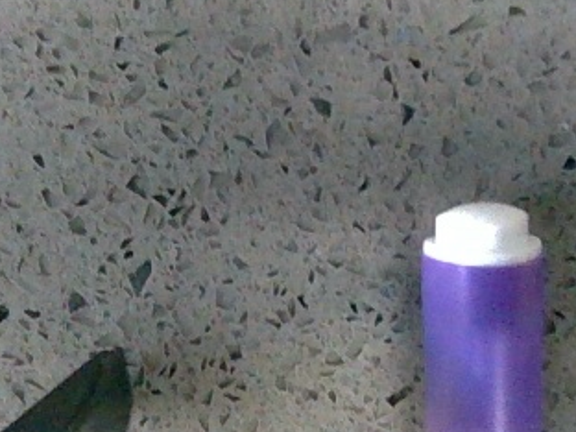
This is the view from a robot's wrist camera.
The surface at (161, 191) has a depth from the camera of 101 mm.
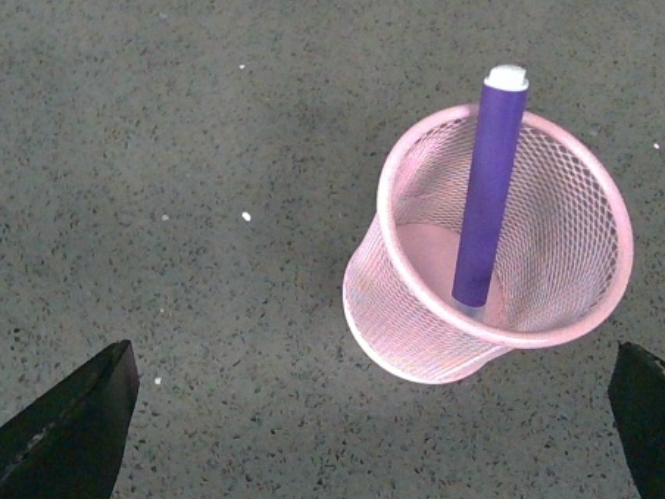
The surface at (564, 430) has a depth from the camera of 267 mm.
